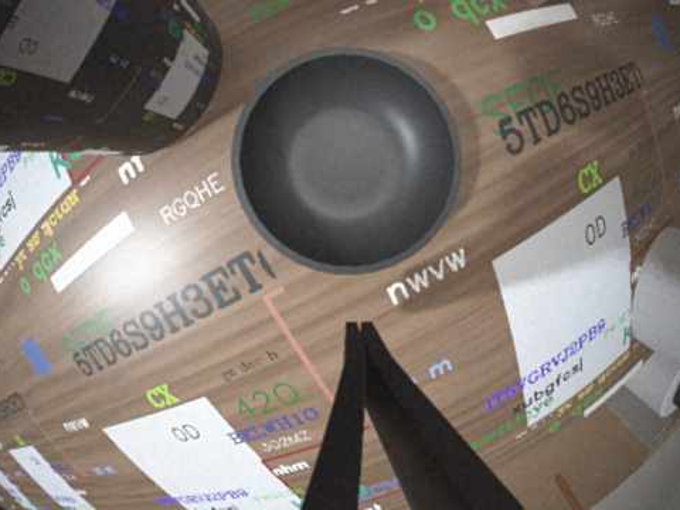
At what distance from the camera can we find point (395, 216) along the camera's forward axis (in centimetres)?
11.7

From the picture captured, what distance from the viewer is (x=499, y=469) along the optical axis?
17.3cm

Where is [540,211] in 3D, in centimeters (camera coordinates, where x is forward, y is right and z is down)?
(12.9, 9.7, -2.0)

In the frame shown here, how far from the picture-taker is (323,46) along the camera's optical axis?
0.351 ft

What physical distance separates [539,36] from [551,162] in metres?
0.07

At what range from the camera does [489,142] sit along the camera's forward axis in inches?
4.72

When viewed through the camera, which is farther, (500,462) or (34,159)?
(500,462)

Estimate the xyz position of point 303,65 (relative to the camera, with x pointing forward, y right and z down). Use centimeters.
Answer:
(9.1, -1.1, -6.4)

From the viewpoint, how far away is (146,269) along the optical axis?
12.4cm

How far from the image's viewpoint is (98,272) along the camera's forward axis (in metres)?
0.12

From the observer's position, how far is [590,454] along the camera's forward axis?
154.5cm

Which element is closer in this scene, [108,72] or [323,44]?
[108,72]

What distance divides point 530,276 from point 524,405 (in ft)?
0.29

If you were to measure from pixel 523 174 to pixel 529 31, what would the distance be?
2.97 inches

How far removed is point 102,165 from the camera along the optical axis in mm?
111

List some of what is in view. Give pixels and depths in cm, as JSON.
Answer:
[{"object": "bowl", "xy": [346, 160], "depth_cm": 11.5}, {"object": "can", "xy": [54, 81], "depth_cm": 3.5}]

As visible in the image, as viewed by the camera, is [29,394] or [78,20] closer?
[78,20]

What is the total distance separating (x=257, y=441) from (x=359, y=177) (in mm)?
149
